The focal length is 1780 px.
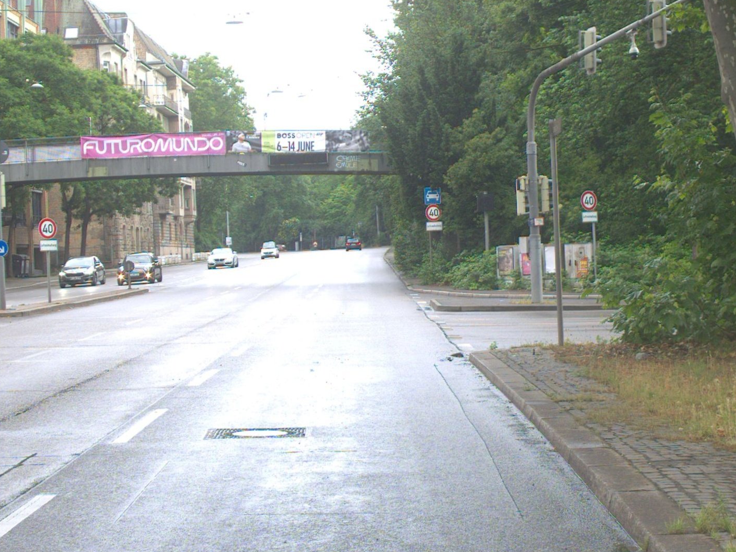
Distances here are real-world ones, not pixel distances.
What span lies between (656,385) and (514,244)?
4073 centimetres

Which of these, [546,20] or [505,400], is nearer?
[505,400]

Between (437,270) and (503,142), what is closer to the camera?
(503,142)

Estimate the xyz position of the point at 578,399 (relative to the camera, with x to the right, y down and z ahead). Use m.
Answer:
(1.87, 1.09, 15.77)

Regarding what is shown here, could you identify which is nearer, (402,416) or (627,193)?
(402,416)

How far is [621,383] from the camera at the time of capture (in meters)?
17.3

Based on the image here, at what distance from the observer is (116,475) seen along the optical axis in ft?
39.6

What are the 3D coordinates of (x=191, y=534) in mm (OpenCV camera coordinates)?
(-951, 1385, 9599)

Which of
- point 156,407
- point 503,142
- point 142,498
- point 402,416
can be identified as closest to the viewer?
point 142,498

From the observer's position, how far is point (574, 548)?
9.03 m

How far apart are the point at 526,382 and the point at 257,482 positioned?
6939 mm

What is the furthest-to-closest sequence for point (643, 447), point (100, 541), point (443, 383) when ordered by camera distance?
1. point (443, 383)
2. point (643, 447)
3. point (100, 541)

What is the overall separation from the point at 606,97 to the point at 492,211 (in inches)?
297

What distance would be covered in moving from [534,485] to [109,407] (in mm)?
6966

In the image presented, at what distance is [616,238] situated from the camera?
5467 centimetres

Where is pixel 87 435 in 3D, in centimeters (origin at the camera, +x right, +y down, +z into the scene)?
(-234, 132, 1483)

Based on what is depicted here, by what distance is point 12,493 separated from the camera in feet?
37.1

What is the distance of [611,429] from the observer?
1335 centimetres

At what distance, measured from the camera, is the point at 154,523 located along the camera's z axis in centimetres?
992

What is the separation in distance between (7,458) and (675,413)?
5.17 metres

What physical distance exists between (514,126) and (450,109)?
2752 millimetres

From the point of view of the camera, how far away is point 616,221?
192 feet

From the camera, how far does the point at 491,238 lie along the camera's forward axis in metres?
62.3
